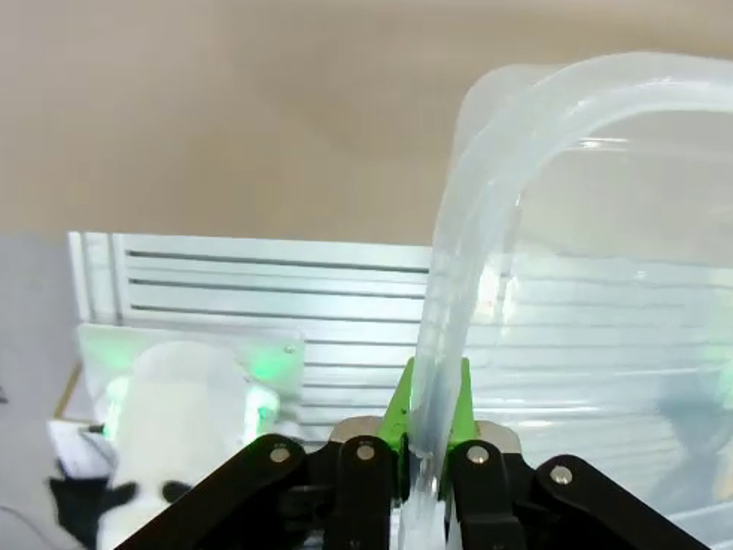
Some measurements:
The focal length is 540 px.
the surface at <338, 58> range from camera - 0.283 m
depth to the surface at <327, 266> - 0.512 m
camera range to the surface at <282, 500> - 0.103 m
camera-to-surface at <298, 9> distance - 0.267 m
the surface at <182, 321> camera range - 0.523 m
